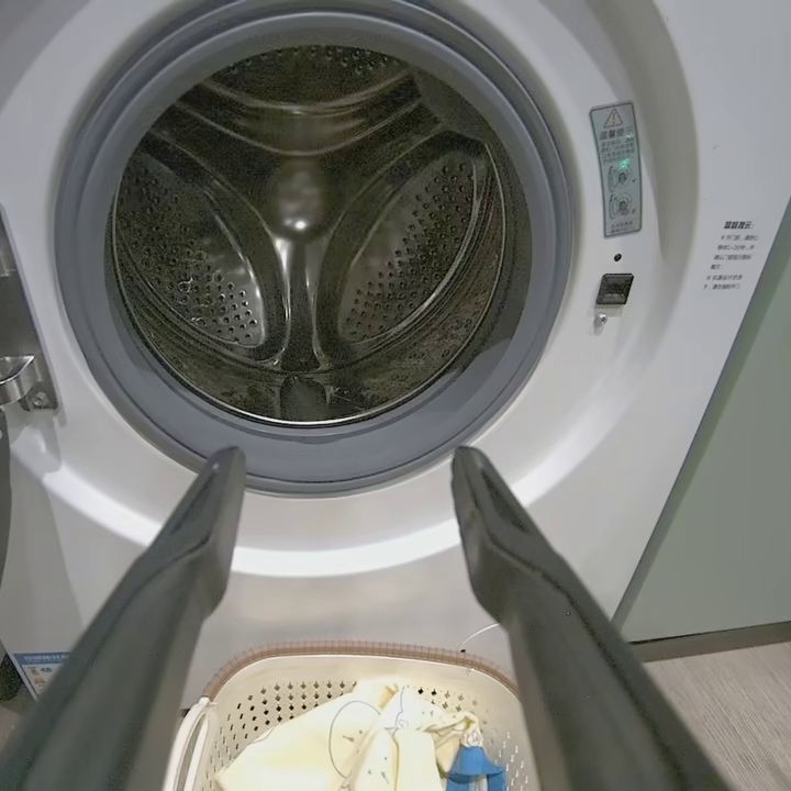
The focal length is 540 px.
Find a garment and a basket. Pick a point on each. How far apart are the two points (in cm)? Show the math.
Garment: at (374, 743), depth ~ 43.5 cm
Basket: at (280, 679), depth ~ 49.3 cm
Difference across the image ~ 8.6 cm
Depth difference = 49.3 - 43.5 = 5.8 cm
Straight-line distance = sqrt(difference across the image**2 + depth difference**2) = sqrt(8.6**2 + 5.8**2) = 10.4 cm
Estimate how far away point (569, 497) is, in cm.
43.3
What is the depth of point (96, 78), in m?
0.271
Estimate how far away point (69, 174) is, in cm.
29.3
